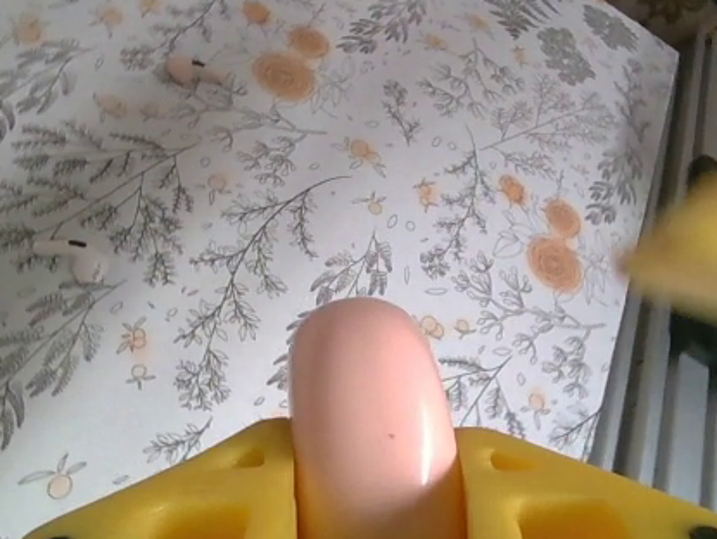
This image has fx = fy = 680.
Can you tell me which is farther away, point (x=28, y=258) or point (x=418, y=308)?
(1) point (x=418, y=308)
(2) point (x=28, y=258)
(1)
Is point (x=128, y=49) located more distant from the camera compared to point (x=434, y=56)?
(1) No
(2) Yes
(1)
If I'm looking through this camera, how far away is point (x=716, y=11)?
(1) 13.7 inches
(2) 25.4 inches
(2)
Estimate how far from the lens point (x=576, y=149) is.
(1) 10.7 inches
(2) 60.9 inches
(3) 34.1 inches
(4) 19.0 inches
(4)
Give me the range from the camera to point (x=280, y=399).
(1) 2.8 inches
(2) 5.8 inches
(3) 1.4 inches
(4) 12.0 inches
(4)
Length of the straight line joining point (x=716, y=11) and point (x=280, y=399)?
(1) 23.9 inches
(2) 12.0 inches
(1)
